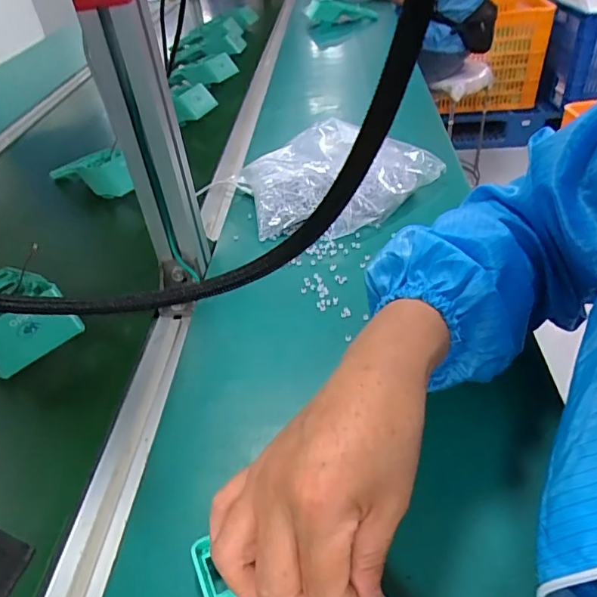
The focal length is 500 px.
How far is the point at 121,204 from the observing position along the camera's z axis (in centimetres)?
66.5

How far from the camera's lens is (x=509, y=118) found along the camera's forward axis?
2.29 metres

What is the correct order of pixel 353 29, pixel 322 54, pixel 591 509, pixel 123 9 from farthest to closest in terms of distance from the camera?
pixel 353 29 > pixel 322 54 > pixel 123 9 > pixel 591 509

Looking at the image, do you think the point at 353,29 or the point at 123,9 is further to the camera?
the point at 353,29

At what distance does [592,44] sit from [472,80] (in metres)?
0.65

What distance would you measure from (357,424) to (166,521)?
6.73 inches

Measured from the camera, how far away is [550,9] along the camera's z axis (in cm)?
208.5

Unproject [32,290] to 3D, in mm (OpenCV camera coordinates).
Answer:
(-258, -8, 486)

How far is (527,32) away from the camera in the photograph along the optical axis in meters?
2.12

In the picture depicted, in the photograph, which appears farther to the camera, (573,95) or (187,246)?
(573,95)

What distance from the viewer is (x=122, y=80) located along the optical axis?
0.38 metres

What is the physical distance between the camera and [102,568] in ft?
0.99

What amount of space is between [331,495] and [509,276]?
0.18 meters

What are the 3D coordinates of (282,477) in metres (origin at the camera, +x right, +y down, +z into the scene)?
(-0.007, 0.080, 0.222)

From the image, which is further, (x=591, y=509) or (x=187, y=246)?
(x=187, y=246)

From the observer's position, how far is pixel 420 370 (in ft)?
0.83

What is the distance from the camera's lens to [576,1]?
2046 mm

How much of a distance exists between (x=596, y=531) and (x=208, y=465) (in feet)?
0.77

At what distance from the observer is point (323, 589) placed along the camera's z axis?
21.0 cm

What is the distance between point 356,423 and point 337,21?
56.04 inches

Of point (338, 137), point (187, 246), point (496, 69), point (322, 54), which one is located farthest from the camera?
point (496, 69)

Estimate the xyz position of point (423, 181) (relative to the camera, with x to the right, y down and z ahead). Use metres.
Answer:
(0.152, -0.142, 0.605)
